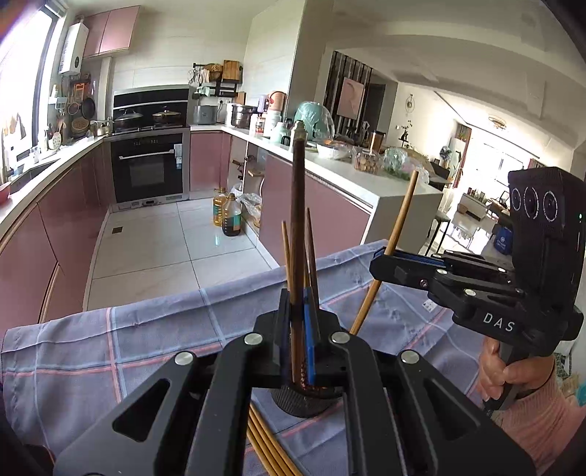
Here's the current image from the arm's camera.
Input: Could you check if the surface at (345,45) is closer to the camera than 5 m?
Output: Yes.
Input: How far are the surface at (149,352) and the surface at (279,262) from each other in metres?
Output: Around 1.19 m.
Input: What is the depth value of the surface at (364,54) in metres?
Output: Around 2.60 m.
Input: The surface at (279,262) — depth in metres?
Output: Around 1.42 m.
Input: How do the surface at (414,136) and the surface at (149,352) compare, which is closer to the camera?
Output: The surface at (149,352).
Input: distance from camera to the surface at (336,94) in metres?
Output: Around 3.03 m.
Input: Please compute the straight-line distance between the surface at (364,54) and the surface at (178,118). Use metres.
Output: Around 2.97 m.
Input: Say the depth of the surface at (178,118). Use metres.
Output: Around 1.87 m.
